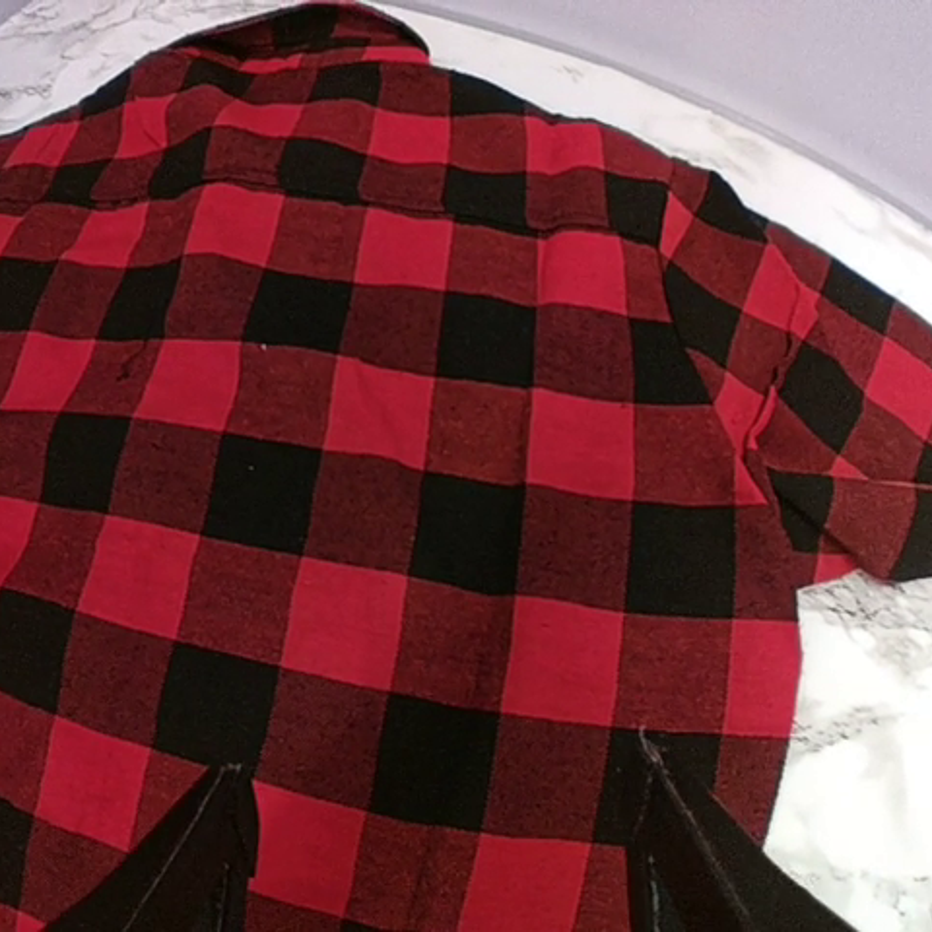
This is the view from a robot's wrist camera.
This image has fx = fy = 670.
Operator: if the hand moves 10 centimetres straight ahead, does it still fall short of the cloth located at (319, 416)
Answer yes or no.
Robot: yes
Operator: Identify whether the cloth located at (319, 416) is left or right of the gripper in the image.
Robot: left
